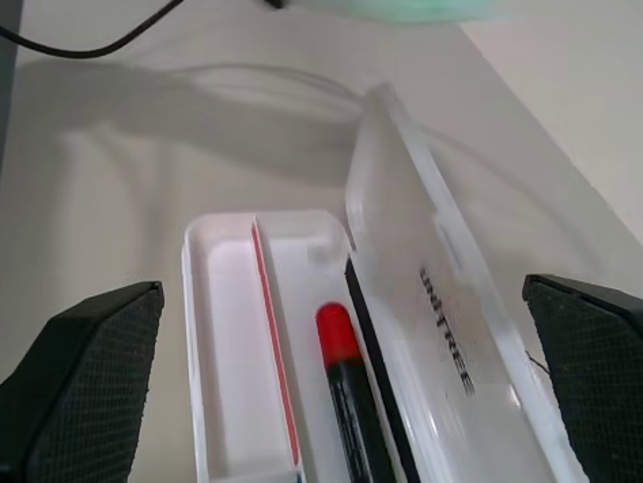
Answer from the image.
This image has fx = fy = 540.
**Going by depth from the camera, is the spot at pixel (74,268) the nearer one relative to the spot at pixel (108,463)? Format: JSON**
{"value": false}

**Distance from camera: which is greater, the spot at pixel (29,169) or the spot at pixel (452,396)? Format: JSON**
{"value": "spot at pixel (29,169)"}

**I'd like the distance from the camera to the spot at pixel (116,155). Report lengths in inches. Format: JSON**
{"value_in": 12.7}

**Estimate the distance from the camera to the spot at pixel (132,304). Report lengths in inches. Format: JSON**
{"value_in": 3.4}

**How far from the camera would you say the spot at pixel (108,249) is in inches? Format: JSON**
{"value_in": 11.0}

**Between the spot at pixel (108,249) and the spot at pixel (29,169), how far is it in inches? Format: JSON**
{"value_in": 3.0}

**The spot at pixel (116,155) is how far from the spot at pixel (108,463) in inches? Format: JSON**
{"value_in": 11.1}

